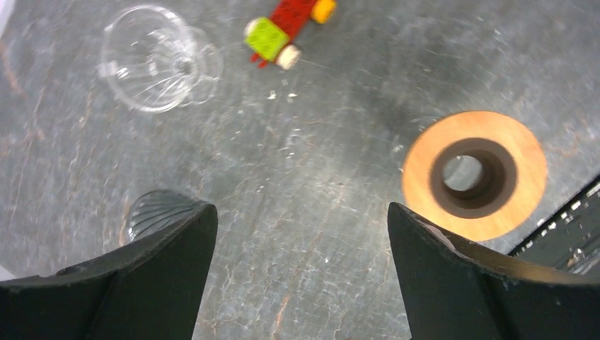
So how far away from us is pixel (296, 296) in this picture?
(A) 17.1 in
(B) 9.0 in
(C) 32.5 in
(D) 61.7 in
A
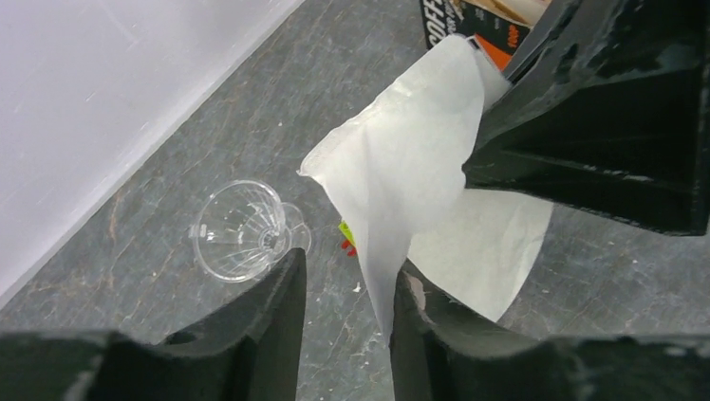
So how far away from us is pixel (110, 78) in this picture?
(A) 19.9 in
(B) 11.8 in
A
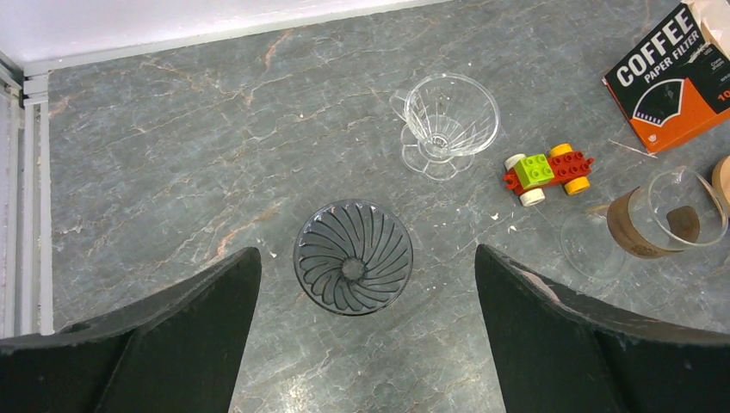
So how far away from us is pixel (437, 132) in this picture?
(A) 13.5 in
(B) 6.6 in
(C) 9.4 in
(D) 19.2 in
D
